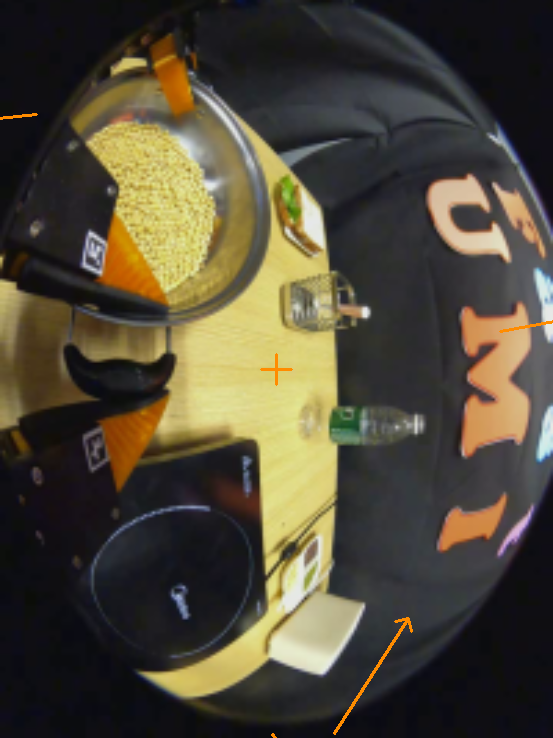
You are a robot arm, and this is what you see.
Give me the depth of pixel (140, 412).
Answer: ~9.8 centimetres.
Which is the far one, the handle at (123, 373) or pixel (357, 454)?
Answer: Pixel (357, 454).
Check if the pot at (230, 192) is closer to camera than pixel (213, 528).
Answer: Nope.
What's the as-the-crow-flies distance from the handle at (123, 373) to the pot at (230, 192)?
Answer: ~21.7 centimetres.
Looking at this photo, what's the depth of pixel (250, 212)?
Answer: ~19.9 centimetres.
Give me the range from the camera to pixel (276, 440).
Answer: ~33.9 centimetres.
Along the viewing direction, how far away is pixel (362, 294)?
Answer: ~57.5 centimetres.
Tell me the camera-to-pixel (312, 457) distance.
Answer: ~43.5 centimetres.
